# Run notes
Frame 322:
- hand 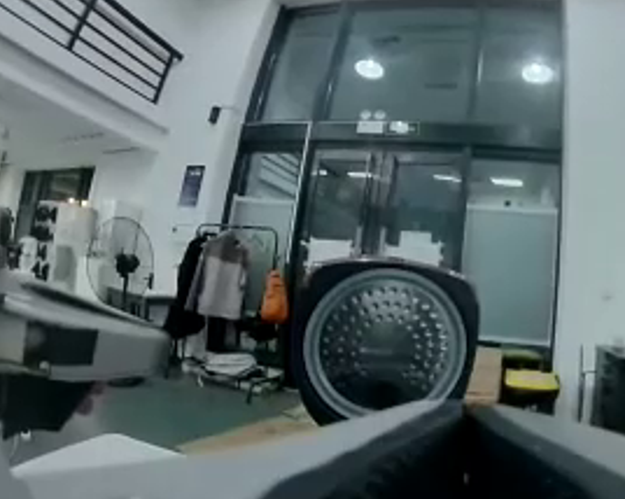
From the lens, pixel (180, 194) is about 410 cm away.
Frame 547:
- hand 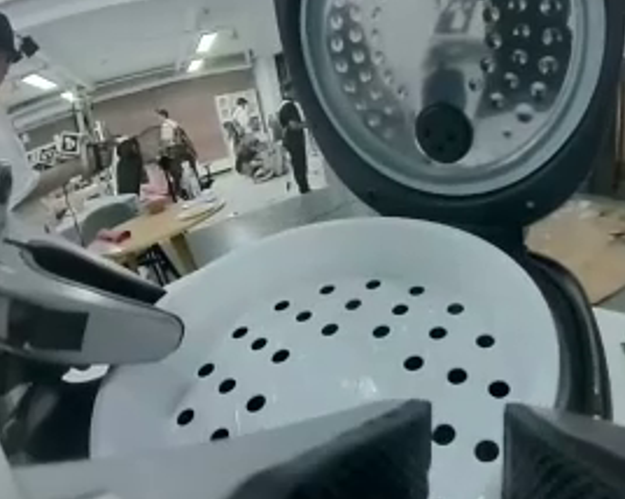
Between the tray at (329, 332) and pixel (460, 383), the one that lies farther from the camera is the tray at (329, 332).
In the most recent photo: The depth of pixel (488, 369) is 13 cm.
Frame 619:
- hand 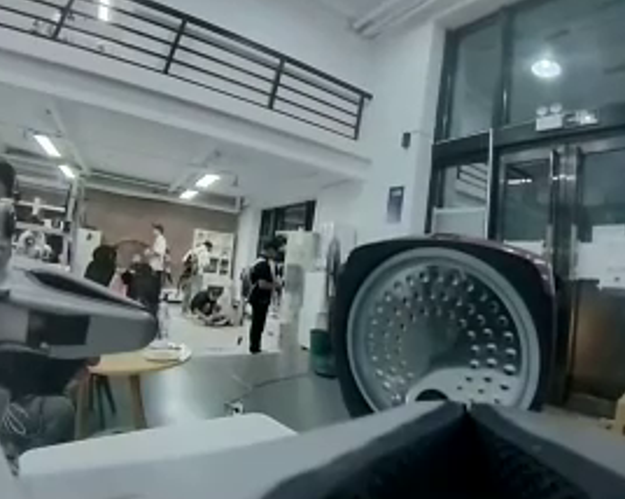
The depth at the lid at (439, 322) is 36 cm.
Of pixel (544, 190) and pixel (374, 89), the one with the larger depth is pixel (374, 89).
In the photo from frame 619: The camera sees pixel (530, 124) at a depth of 276 cm.
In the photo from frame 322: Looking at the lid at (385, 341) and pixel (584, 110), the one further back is pixel (584, 110).
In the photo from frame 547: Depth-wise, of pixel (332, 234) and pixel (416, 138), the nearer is pixel (332, 234).
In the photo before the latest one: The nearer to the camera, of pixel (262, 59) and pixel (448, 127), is pixel (448, 127).
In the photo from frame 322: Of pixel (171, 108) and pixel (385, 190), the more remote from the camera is pixel (171, 108).
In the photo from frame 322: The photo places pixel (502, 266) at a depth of 273 cm.
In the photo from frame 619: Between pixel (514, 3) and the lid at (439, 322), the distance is 457 cm.
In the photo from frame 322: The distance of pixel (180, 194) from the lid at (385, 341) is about 399 cm.
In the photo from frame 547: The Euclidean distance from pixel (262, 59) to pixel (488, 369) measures 741 cm.
